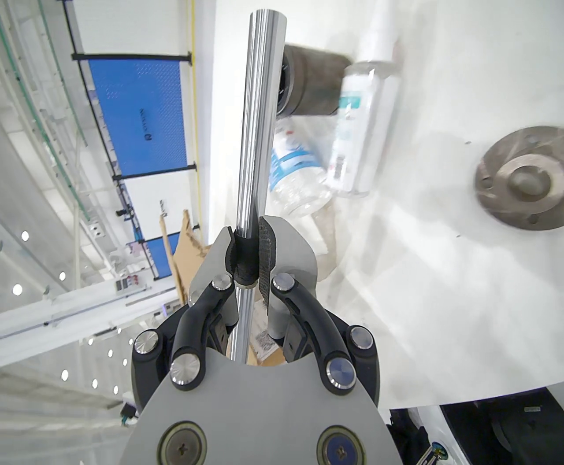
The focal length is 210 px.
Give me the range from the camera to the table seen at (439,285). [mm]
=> ~162 mm
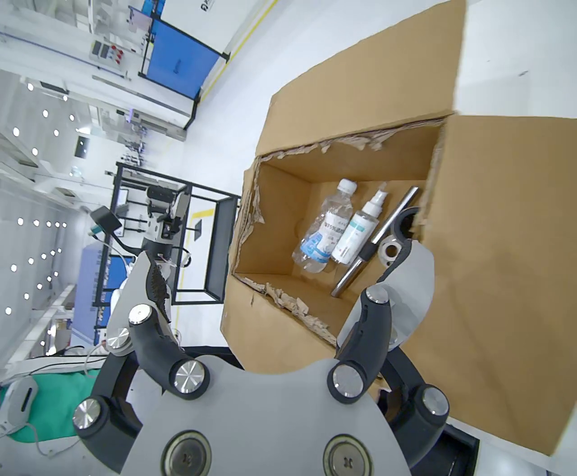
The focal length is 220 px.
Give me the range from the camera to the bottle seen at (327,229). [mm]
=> ~387 mm
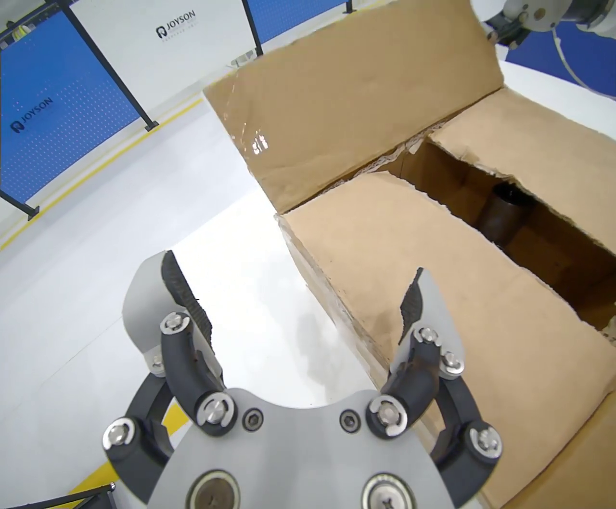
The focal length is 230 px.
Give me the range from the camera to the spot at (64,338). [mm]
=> ~1234 mm
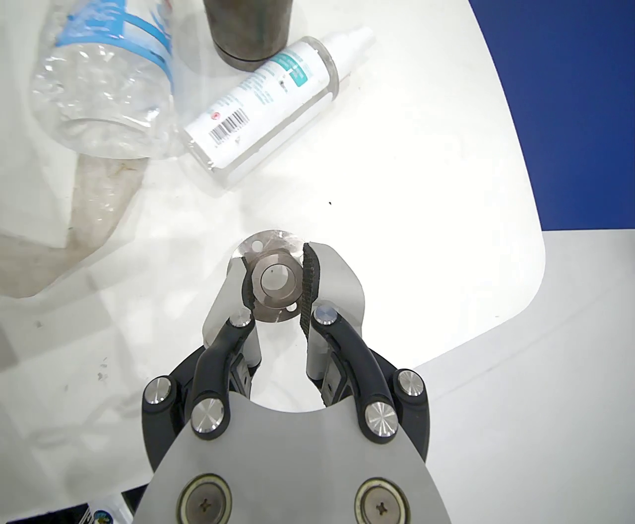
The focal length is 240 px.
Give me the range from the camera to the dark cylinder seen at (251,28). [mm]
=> ~123 mm
